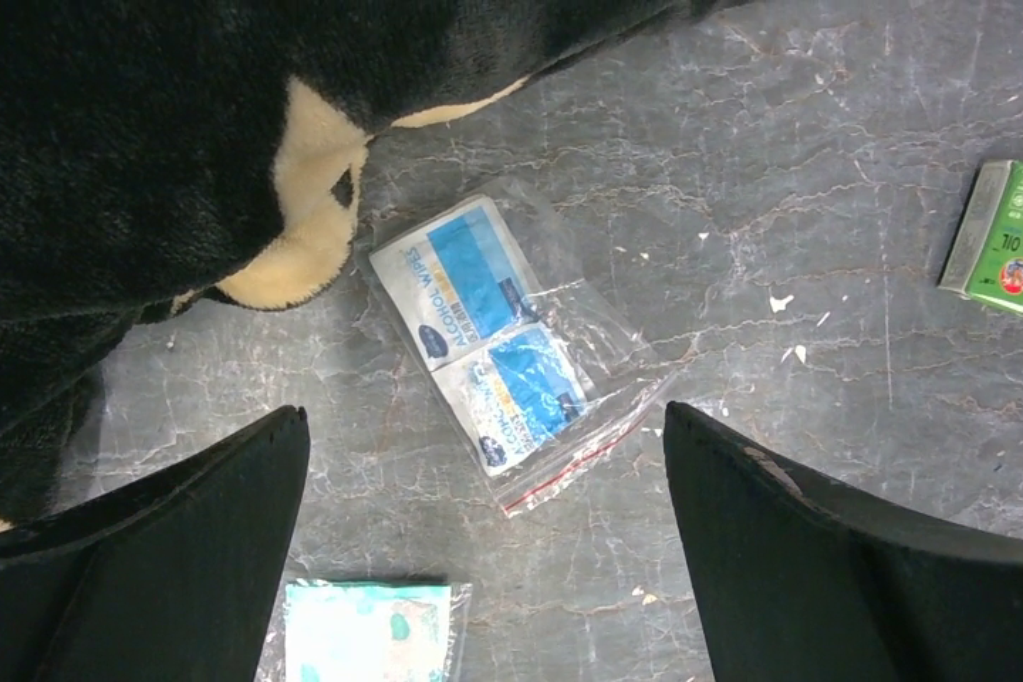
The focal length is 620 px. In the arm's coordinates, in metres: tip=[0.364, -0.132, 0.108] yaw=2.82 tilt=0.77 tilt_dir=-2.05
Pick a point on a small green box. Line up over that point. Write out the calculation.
Small green box: at (998, 263)
Going straight down, the gripper lands at: (450, 363)
Offset right in the picture ≈ 0.227 m
Offset up in the picture ≈ 0.039 m
Picture right, in the arm's axes = (cos(yaw), sin(yaw)) = (cos(2.82), sin(2.82)) = (-0.949, 0.316)
Picture up, in the arm's axes = (-sin(yaw), cos(yaw)) = (-0.316, -0.949)
Move = offset right × picture right + offset up × picture up = 0.227 × (-0.949, 0.316) + 0.039 × (-0.316, -0.949) = (-0.228, 0.035) m
Goal = tip + move = (0.364, -0.132) + (-0.228, 0.035) = (0.136, -0.097) m
Length of the move = √((-0.228)² + 0.035²) = 0.231 m
Already lined up (within 0.02 m)? 0.231 ≥ 0.02, so no
